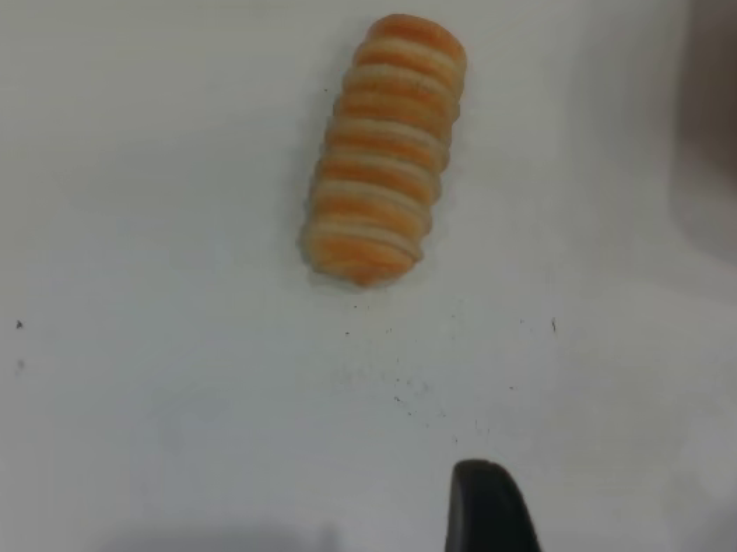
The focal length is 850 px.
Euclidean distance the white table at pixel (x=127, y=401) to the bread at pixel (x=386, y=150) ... 18 cm
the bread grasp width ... 6 cm
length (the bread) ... 14 cm
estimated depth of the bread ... 43 cm
